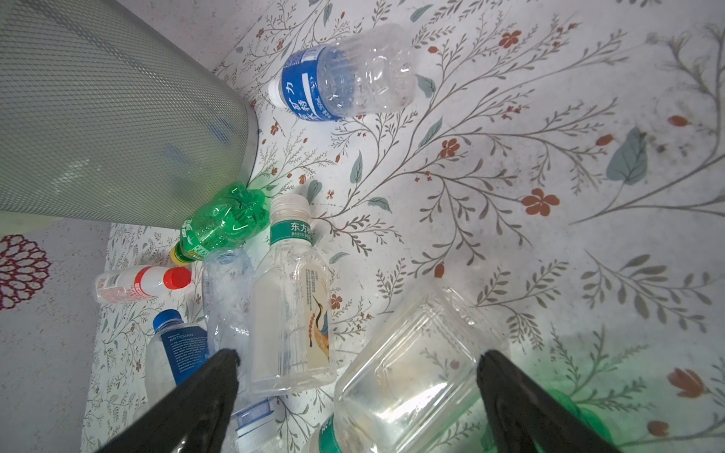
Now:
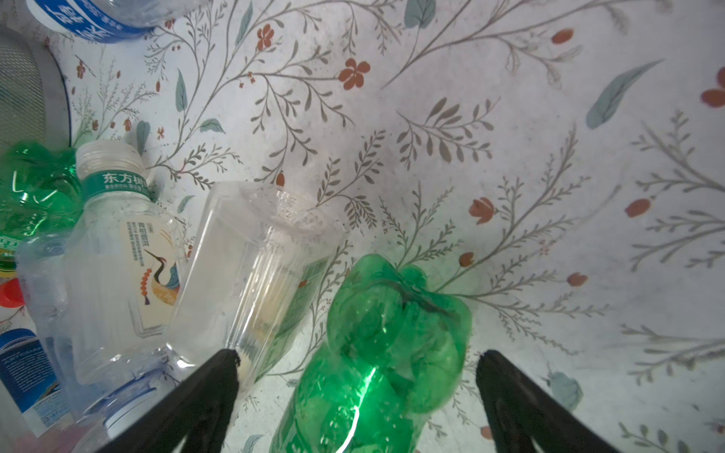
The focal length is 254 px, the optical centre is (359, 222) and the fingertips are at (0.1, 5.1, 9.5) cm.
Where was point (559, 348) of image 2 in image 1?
out of view
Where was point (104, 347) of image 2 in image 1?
[279, 376]
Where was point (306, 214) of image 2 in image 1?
[467, 313]
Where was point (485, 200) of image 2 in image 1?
[692, 373]
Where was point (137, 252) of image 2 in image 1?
[309, 297]
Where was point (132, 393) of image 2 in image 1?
[260, 413]
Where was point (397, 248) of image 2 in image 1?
[564, 381]
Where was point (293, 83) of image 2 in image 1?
[470, 192]
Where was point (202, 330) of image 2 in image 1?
[383, 404]
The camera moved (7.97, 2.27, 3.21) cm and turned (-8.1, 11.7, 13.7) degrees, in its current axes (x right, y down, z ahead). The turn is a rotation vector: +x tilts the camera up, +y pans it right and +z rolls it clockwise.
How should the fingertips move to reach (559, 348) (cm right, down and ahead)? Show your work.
Match in image 1: out of view, so can't triangulate
Depth ≈ 12.1 cm
Right of the camera ≈ 9.6 cm
Down from the camera ≈ 5.7 cm
Offset = (right, down, depth) − fingertips = (9.6, 5.7, 12.1) − (0.1, 5.1, 9.5) = (9.5, 0.6, 2.6) cm
Is that point where the fingertips would close? no
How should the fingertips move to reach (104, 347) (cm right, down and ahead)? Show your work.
Match in image 1: (279, 376)
Lens distortion: small
Without the rotation = (279, 376) rotated by (8.1, -11.7, -13.7) degrees = (263, 360)
Shift in x = 263 − 104 = 159 px
Pixels from centre = 263 − 359 = -96 px
Depth = (focal length × move right − pixels from centre × move ahead) / shift = (254 × 7.97 − (-96) × 3.21) / 159 = (2024.38 − (-308.16)) / 159 = 2332.54 / 159 = 14.7 cm
Right of the camera ≈ -14.9 cm
Down from the camera ≈ 6.8 cm
Offset = (right, down, depth) − fingertips = (-14.9, 6.8, 14.7) − (0.1, 5.1, 9.5) = (-15.0, 1.7, 5.2) cm
Is that point where the fingertips would close? no
